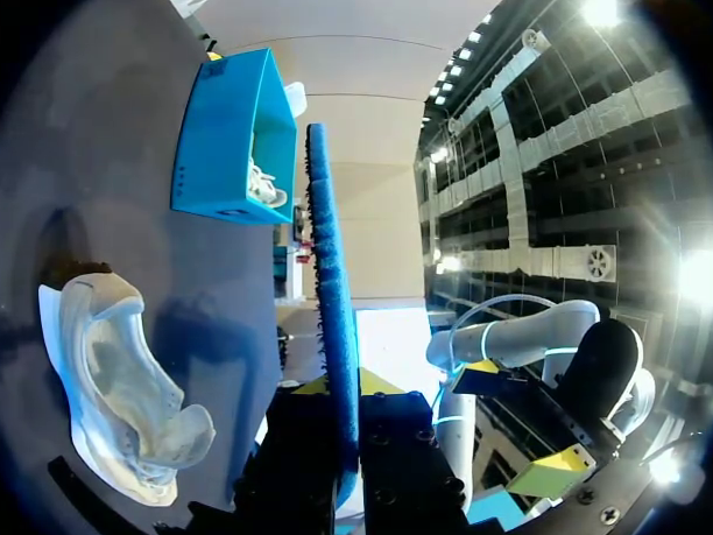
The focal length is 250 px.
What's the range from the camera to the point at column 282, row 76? 1.638 meters
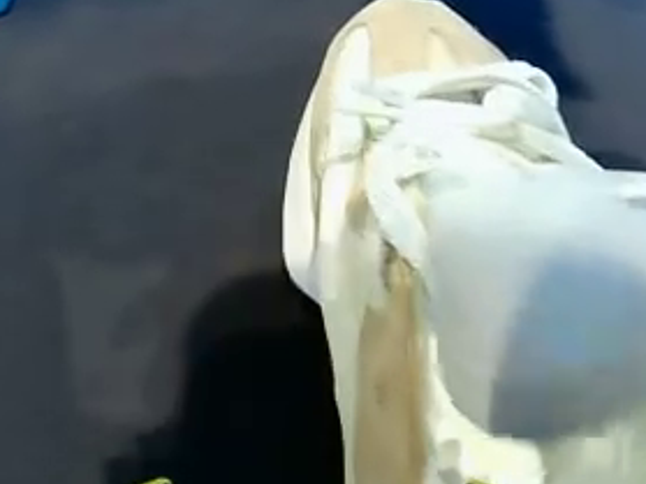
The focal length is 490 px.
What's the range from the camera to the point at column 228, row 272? 0.193 meters
